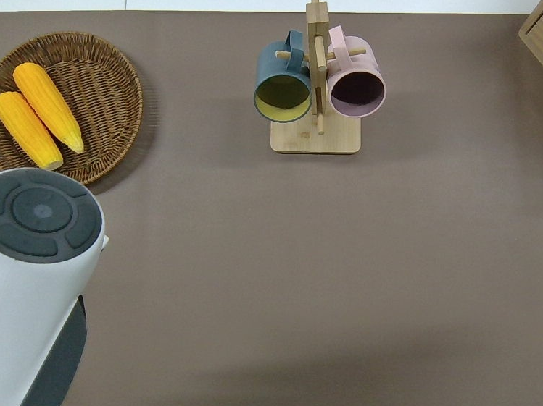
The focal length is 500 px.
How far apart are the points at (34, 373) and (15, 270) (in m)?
0.061
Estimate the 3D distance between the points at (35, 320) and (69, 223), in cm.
5.8
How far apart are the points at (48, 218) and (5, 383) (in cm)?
9.2
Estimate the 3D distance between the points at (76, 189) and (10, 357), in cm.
10.3
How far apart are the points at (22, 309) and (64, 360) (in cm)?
4.6
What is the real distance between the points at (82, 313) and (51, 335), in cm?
3.1
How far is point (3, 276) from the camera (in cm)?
27.4
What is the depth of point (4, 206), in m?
0.284
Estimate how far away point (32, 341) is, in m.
0.286
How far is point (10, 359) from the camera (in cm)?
27.6
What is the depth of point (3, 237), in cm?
27.4
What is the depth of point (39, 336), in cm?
28.9
